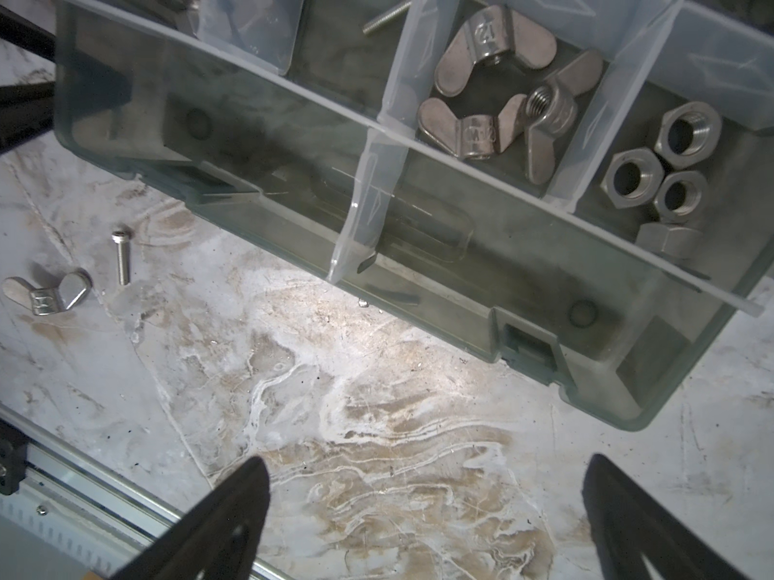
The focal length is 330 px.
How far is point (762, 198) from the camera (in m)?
0.15
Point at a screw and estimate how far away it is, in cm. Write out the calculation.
Pixel: (120, 236)
Opposite edges: (121, 230), (121, 284)
Span in the image = 284 - 230 = 54 px
True span ≈ 3.6 cm
Depth = focal length × true span / span in the image = 330 × 3.6 / 54 = 22.0 cm
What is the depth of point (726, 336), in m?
0.17
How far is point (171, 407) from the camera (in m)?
0.25
